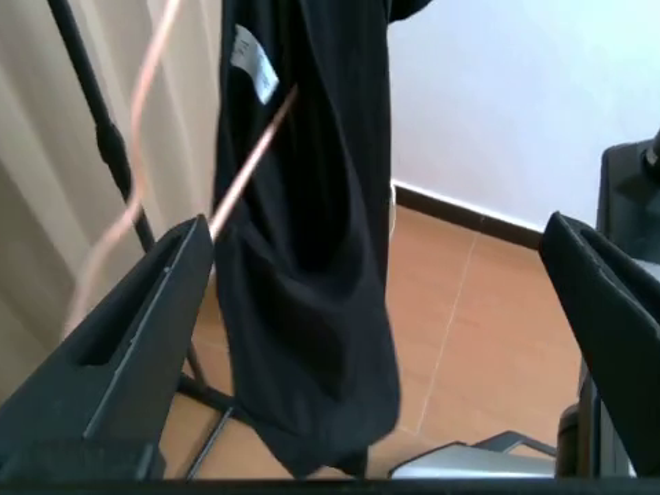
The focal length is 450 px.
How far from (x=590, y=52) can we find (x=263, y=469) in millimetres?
1316

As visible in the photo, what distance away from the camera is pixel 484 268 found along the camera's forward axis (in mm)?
1530

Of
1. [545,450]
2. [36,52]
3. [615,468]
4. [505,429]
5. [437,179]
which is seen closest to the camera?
[615,468]

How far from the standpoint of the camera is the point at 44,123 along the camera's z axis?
77.5 cm

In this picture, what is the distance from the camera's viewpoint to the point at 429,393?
1.225m

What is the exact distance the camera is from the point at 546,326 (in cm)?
137.2

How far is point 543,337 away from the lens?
53.01 inches

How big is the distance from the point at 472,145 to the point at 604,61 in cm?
42.4

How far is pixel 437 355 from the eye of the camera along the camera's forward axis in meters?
1.305

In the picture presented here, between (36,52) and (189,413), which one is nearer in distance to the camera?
(36,52)

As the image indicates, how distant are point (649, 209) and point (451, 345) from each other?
942 mm

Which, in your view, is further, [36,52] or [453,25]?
[453,25]

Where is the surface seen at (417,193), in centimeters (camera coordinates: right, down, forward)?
(32.5, -20.4, 164.7)

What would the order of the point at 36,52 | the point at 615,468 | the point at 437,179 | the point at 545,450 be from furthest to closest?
the point at 437,179
the point at 545,450
the point at 36,52
the point at 615,468

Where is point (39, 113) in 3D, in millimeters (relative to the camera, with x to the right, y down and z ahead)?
(-487, -226, 760)

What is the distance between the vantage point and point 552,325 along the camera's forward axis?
4.512 feet

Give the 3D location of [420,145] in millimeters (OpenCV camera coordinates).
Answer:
(305, -348, 1496)

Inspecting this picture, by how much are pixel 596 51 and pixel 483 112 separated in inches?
12.82

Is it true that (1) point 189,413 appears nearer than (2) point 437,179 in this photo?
Yes

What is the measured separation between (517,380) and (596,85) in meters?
0.830

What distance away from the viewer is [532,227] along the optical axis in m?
1.521

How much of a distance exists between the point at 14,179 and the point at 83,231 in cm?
21.3

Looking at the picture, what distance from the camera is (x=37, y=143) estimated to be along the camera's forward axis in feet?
2.550
